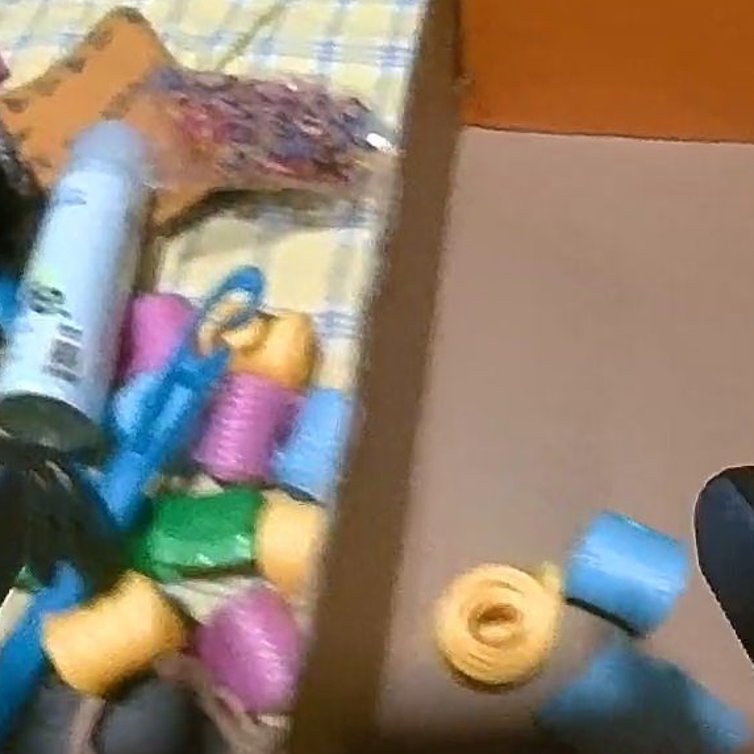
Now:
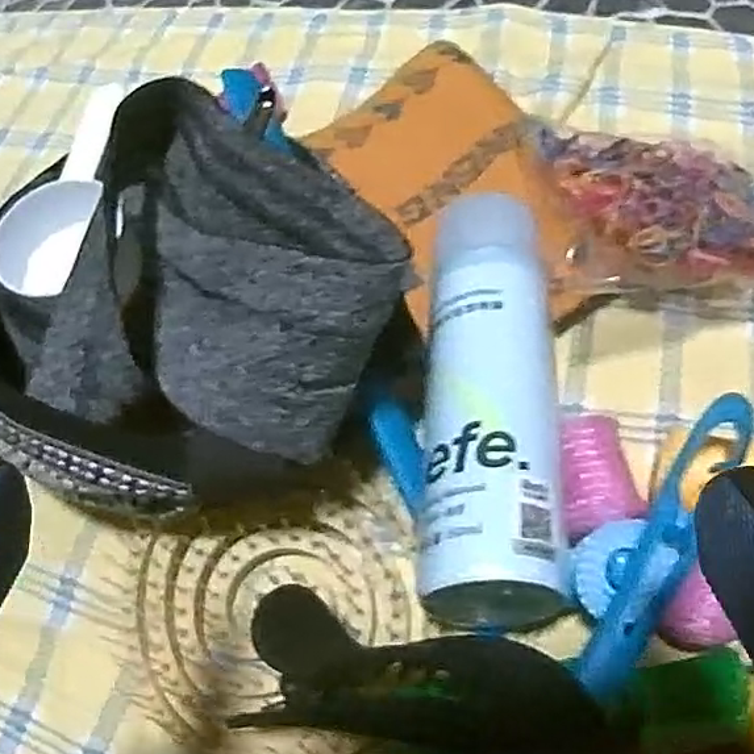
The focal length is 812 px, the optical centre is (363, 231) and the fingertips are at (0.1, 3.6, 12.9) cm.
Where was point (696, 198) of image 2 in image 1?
[278, 120]
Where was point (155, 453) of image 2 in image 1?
out of view
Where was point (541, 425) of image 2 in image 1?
[96, 290]
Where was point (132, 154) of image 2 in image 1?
out of view
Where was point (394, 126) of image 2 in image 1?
[77, 78]
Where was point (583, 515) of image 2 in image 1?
[135, 365]
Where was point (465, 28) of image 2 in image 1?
out of view
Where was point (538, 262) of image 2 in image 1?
[130, 172]
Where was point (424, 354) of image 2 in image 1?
[24, 238]
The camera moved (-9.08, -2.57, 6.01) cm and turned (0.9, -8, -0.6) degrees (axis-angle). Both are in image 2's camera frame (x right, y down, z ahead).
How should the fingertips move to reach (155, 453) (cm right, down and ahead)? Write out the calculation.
Same point in image 1: out of view, so can't triangulate
Depth by eye ≈ 18.3 cm
Right of the camera ≈ -4.9 cm
Down from the camera ≈ 5.3 cm
From the fingertips = (right, down, depth) − fingertips = (-4.9, 5.3, 18.3) − (0.1, 3.6, 12.9) = (-5.0, 1.7, 5.4) cm
Between the fingers? no
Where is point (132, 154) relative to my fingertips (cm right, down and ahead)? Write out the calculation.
Same point in image 1: out of view, so can't triangulate
Depth by eye ≈ 20.3 cm
Right of the camera ≈ -6.0 cm
Down from the camera ≈ -2.0 cm
From the fingertips = (right, down, depth) − fingertips = (-6.0, -2.0, 20.3) − (0.1, 3.6, 12.9) = (-6.1, -5.6, 7.4) cm
Between the fingers? no
